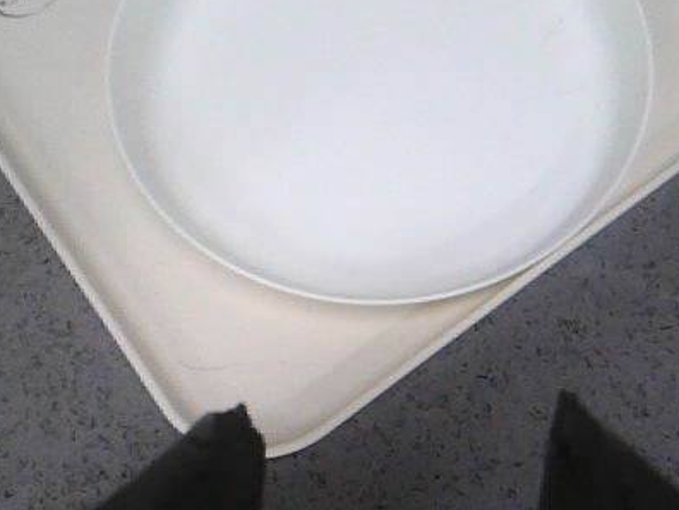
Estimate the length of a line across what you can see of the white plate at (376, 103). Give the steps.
Actual span ≈ 18.3 cm
Opposite edges: (112, 105), (647, 105)
Span in the image = 647 - 112 = 535 px
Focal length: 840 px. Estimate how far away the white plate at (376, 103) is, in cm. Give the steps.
Depth = focal length × actual span / span in the image = 840 × 18.3 / 535 = 28.7 cm
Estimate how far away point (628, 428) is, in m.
0.27
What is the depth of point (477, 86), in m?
0.31
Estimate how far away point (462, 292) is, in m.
0.26
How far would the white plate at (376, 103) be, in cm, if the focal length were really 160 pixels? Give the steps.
Depth = focal length × actual span / span in the image = 160 × 18.3 / 535 = 5.5 cm
